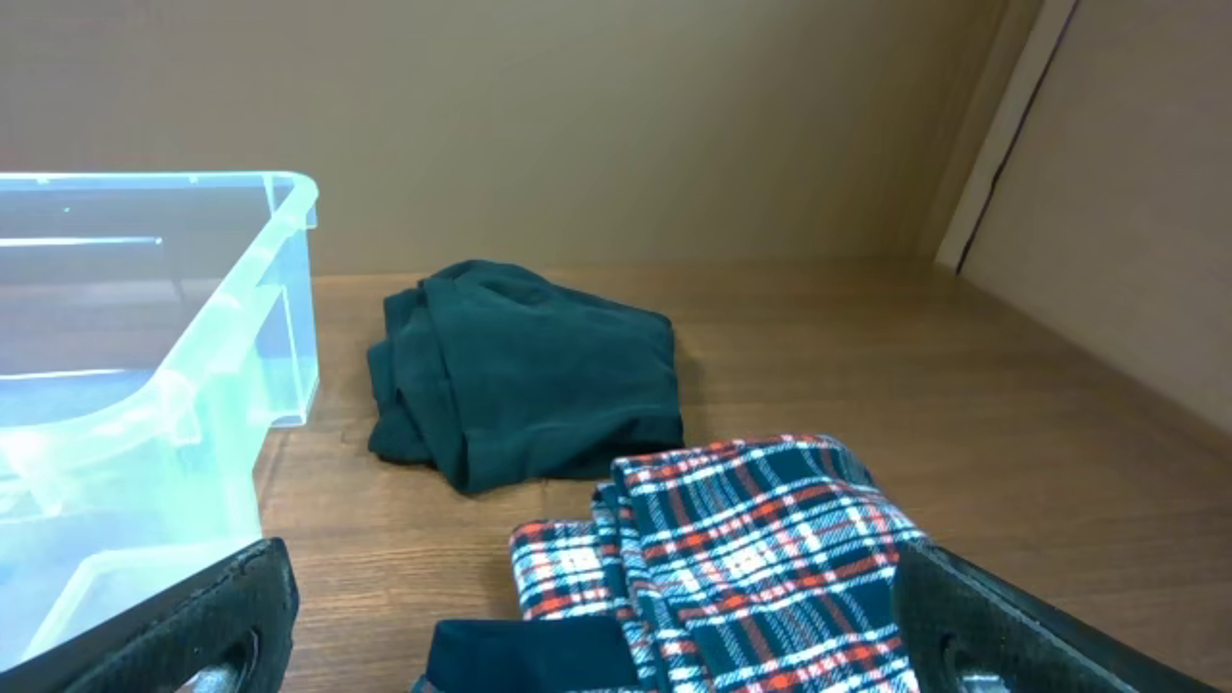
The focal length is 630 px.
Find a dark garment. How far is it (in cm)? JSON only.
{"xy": [524, 368], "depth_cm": 38.4}
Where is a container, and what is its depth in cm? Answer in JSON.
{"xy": [160, 333], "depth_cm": 41.1}
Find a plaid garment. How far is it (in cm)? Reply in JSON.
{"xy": [745, 532], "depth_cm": 28.5}
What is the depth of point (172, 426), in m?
0.186
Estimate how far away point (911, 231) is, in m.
0.702
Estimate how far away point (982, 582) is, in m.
0.078
